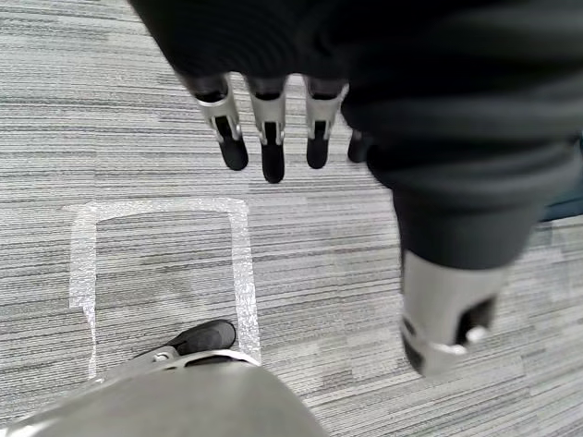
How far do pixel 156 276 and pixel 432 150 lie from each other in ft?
1.842

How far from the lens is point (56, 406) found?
0.136m

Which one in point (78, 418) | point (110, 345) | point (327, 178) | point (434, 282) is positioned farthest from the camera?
point (327, 178)

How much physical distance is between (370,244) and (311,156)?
48.9 centimetres

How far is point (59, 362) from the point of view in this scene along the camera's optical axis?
0.465 metres

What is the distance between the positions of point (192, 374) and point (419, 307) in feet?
0.475

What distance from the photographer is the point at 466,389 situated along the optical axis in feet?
2.015

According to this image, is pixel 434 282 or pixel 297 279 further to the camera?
pixel 297 279

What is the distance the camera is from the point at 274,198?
2.008 ft

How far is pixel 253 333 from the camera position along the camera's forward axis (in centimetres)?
53.5

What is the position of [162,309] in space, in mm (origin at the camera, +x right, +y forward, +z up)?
(-237, 512, -166)

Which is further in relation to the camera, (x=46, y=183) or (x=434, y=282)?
(x=46, y=183)

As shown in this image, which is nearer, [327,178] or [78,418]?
[78,418]

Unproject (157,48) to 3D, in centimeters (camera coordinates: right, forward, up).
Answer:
(-29.4, 63.1, 37.3)

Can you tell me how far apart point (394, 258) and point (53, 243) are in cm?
68.4

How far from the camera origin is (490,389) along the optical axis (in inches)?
24.70

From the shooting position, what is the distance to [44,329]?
472mm

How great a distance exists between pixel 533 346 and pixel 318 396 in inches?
23.34

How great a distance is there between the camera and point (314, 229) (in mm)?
615

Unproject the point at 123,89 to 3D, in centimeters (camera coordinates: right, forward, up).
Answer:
(-34.5, 59.1, 26.6)

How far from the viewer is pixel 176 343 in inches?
19.37

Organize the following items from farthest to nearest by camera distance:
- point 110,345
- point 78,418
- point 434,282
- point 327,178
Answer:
point 327,178 → point 110,345 → point 78,418 → point 434,282
